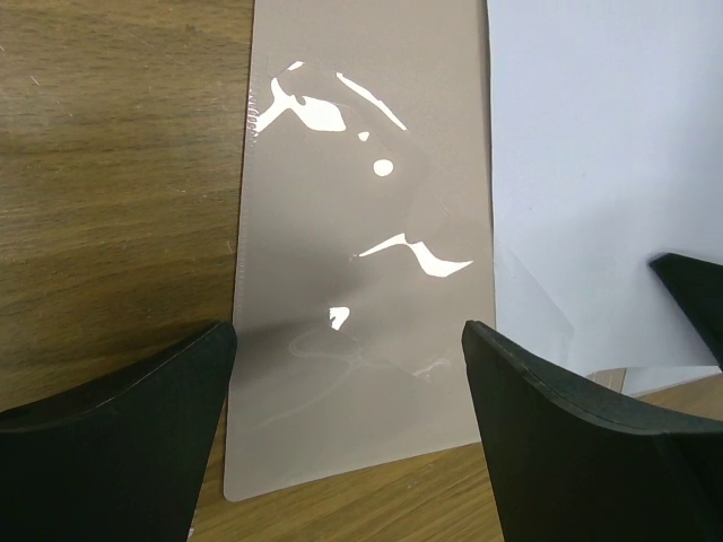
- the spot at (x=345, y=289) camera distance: 17.5 centimeters
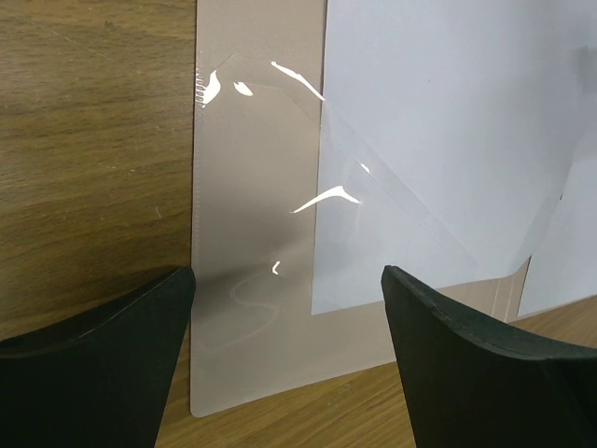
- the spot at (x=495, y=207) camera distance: 25.6 centimeters
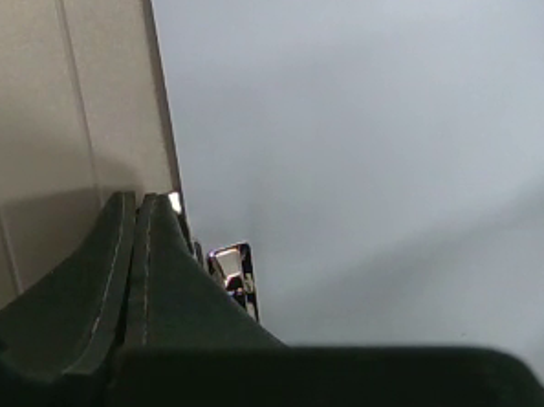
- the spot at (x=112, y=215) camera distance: 12.6 centimeters
